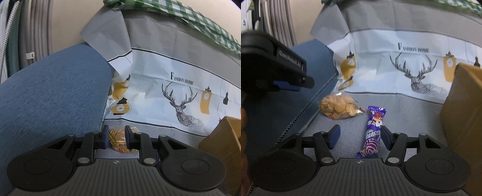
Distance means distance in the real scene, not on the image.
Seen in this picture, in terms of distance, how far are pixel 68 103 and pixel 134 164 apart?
111 millimetres

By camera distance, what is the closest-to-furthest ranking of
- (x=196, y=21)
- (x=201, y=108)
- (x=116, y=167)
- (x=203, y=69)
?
1. (x=116, y=167)
2. (x=196, y=21)
3. (x=203, y=69)
4. (x=201, y=108)

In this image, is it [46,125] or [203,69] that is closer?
[46,125]

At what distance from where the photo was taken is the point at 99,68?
249mm

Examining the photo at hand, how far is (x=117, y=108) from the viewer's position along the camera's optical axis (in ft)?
1.164

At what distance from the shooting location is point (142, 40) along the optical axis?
0.351 metres

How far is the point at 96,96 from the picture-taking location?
0.202 metres

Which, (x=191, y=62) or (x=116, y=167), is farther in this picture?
(x=191, y=62)

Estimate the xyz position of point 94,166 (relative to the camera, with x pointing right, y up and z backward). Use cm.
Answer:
(-1.3, -3.7, -5.5)

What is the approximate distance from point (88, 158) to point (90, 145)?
0.056ft

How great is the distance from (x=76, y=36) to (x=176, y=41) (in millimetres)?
534

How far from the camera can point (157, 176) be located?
0.047 metres

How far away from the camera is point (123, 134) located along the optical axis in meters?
0.212

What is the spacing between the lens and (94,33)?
0.329 m

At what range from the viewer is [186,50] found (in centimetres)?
35.7

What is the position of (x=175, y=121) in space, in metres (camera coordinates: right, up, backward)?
(0.196, -0.069, -0.337)

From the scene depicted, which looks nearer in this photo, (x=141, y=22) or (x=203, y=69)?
(x=141, y=22)

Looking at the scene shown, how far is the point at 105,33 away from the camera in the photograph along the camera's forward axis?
325 mm

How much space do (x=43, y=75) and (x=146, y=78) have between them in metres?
0.346

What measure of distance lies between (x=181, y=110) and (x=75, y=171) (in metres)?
0.441

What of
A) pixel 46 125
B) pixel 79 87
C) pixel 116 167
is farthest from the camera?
pixel 79 87

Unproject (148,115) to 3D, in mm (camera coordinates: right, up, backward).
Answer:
(98, -45, -335)

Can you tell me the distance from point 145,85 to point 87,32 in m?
0.292
